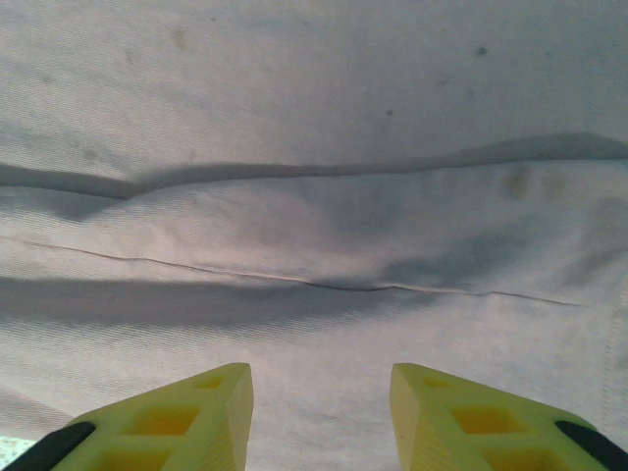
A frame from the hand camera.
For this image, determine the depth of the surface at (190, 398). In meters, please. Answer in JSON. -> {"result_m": 0.073}
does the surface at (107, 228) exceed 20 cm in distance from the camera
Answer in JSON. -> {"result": false}
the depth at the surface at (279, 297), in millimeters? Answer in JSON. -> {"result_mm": 155}
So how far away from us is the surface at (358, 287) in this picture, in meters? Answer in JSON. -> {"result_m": 0.157}
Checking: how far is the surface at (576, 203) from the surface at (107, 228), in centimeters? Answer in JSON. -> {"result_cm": 18.7}
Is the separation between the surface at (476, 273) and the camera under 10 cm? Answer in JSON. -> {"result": false}
